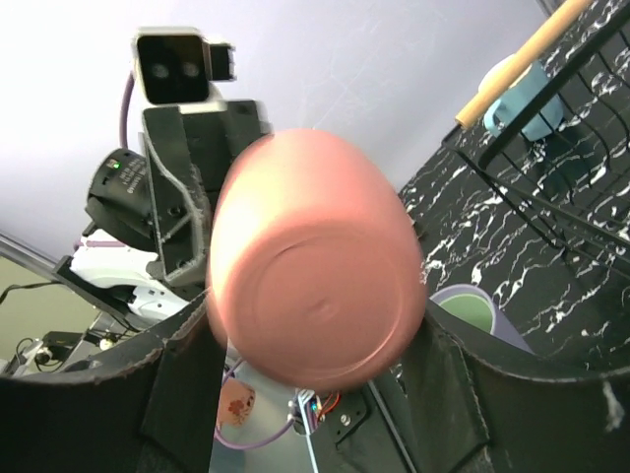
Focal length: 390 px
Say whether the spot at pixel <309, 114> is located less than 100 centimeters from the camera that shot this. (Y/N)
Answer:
Y
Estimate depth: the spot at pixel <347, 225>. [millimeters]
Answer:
The spot at pixel <347, 225> sits about 88 millimeters away.
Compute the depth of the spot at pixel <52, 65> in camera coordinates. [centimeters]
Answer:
Depth: 62.7 centimeters.
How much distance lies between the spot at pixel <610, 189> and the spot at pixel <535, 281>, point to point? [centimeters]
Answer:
I'd say 13.7 centimeters.
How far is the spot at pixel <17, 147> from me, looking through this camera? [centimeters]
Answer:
About 66.2 centimeters from the camera.
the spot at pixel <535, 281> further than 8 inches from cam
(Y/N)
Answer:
Y
